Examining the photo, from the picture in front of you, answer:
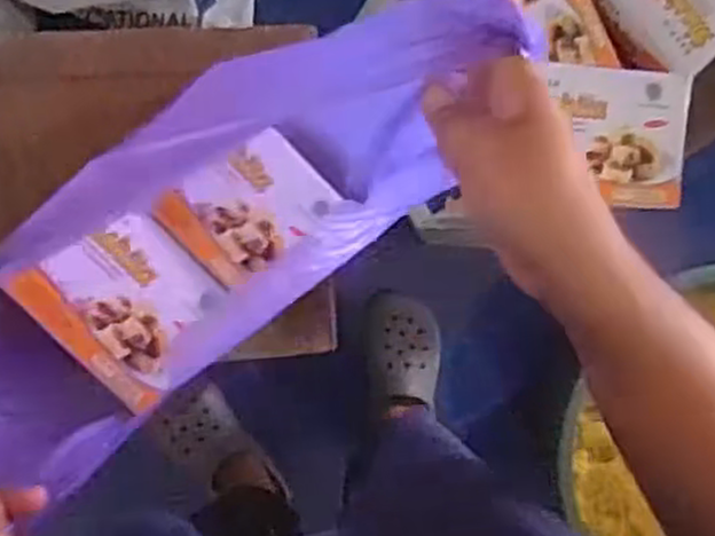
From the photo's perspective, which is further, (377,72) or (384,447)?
(377,72)

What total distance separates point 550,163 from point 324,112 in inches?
11.98

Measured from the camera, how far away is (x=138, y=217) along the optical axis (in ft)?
2.038

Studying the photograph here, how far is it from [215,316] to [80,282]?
10.2cm

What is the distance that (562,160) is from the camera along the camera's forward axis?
34.8 centimetres

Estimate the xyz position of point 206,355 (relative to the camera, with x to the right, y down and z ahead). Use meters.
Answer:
(-0.115, 0.067, 0.649)

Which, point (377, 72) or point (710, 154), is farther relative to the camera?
point (710, 154)

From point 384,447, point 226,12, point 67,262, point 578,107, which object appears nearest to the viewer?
point 384,447

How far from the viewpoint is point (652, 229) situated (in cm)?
135.0

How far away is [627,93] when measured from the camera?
69.3 centimetres

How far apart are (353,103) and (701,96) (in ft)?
2.626

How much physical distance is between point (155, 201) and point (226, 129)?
0.074 m

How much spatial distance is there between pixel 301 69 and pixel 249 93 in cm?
4.3

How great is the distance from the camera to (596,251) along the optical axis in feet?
1.119

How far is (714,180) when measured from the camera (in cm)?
126.3

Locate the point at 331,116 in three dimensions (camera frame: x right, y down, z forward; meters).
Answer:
(-0.019, -0.112, 0.626)

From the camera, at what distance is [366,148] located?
632 millimetres

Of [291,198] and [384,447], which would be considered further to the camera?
[291,198]

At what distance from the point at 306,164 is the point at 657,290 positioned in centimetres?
34.9

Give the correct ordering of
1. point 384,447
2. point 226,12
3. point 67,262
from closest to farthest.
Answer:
1. point 384,447
2. point 67,262
3. point 226,12

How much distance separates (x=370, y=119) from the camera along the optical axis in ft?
2.049

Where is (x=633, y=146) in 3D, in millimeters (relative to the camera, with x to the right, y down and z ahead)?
(222, -99, 685)

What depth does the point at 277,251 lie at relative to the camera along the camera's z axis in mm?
648
